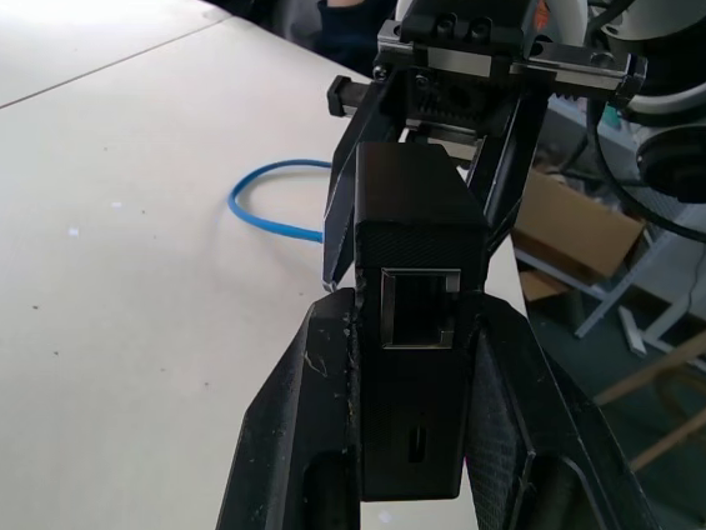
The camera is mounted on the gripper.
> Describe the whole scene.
Black gripper fingers hold a dark block with a port on its face, and a second black gripper reaches in from the top. A blue cable curves across the white table behind them. To the right, beyond the table edge, there are cardboard boxes, a dark cable and some furniture legs on the floor.
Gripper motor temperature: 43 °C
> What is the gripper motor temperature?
The gripper motor temperature is 43 °C.
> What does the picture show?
A black gripper holds a black box-shaped object with a square metal-rimmed port above a white table, with another black gripper just beyond it.
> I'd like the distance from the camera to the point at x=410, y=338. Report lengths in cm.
about 8.2 cm
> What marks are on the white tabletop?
The tabletop has a few small dark specks scattered on it.
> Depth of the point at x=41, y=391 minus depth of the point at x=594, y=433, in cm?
about 12.9 cm
